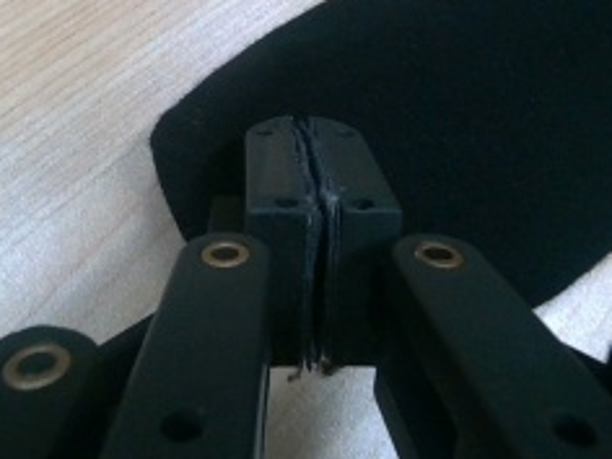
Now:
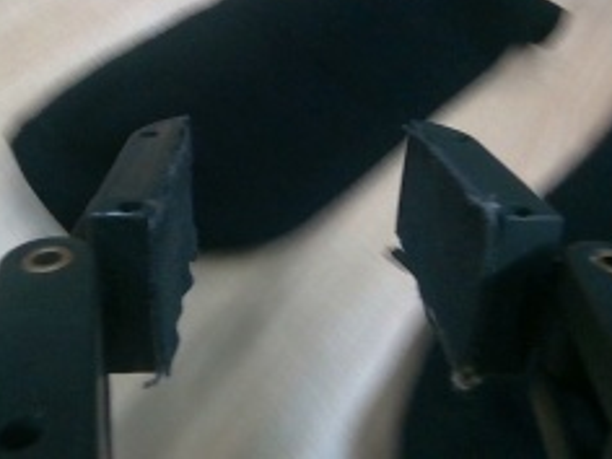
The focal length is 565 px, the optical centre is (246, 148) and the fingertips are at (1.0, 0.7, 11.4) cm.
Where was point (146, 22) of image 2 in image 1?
out of view
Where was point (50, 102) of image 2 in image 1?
[192, 87]
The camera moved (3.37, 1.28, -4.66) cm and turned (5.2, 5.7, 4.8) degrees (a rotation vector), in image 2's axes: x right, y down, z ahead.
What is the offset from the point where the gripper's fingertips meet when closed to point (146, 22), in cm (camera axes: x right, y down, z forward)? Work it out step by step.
In image 1: out of view, so can't triangulate
Depth ~ 18.7 cm
Right of the camera = (x - centre x) * depth / focal length = (146 - 246) * 18.7 / 565 = -3.3 cm
Down from the camera = (y - centre y) * depth / focal length = (22 - 148) * 18.7 / 565 = -4.2 cm
Offset = (right, down, depth) - fingertips = (-3.3, -4.2, 18.7) - (1.0, 0.7, 11.4) = (-4.3, -4.9, 7.3) cm
Between the fingers? no
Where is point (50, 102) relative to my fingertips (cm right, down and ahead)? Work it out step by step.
In image 1: (192, 87)
Lens distortion: small
With the camera's turn undone = (192, 87) rotated by (-5.2, -5.7, -4.8) degrees = (132, 145)
Disparity in x = 132 - 50 = 82 px
Pixels from centre = 132 - 246 = -114 px
Depth = (focal length * move right - pixels from centre * move ahead) / disparity = (565 * 3.37 - (-114) * (-4.66)) / 82 = (1904.05 - 531.24) / 82 = 1372.81 / 82 = 16.7 cm
Right of the camera = (x - centre x) * depth / focal length = (50 - 246) * 16.7 / 565 = -5.8 cm
Down from the camera = (y - centre y) * depth / focal length = (102 - 148) * 16.7 / 565 = -1.4 cm
Offset = (right, down, depth) - fingertips = (-5.8, -1.4, 16.7) - (1.0, 0.7, 11.4) = (-6.8, -2.1, 5.3) cm
Between the fingers? no
